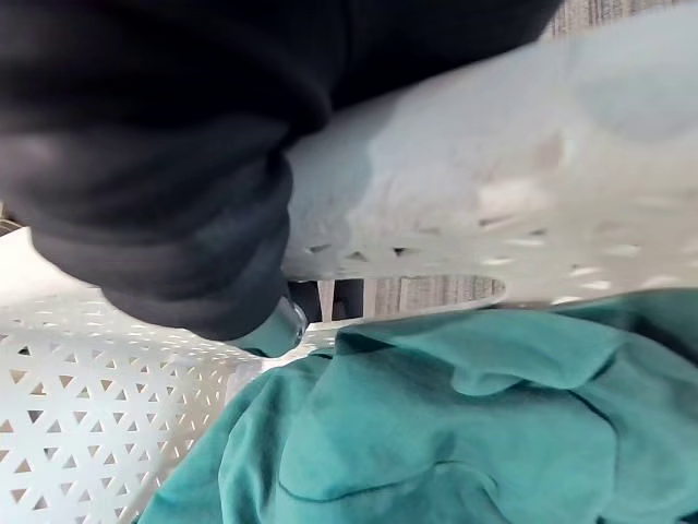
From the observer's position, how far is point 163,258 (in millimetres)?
55

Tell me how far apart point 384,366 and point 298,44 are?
10.1 centimetres

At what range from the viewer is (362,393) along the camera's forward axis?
11.6 centimetres

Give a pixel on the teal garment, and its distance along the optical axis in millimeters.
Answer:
[458,426], 111 millimeters

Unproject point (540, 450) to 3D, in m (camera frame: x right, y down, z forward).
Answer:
(0.065, 0.057, 0.107)

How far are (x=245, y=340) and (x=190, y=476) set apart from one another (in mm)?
117

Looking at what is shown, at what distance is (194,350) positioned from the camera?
0.738 feet

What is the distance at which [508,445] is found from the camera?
4.29 inches

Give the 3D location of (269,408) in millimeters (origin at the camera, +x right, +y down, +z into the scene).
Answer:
(-32, 60, 147)

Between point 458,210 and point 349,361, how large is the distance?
76mm

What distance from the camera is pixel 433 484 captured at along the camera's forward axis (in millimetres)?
117

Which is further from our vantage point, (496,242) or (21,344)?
(21,344)

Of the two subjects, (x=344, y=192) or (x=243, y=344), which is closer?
(x=344, y=192)

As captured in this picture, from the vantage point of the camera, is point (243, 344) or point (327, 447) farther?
point (327, 447)

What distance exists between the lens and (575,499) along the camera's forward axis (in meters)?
0.106

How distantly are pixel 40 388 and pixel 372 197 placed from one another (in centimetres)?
19.7

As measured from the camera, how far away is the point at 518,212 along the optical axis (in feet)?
0.203

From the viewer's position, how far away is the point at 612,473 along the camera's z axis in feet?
0.333
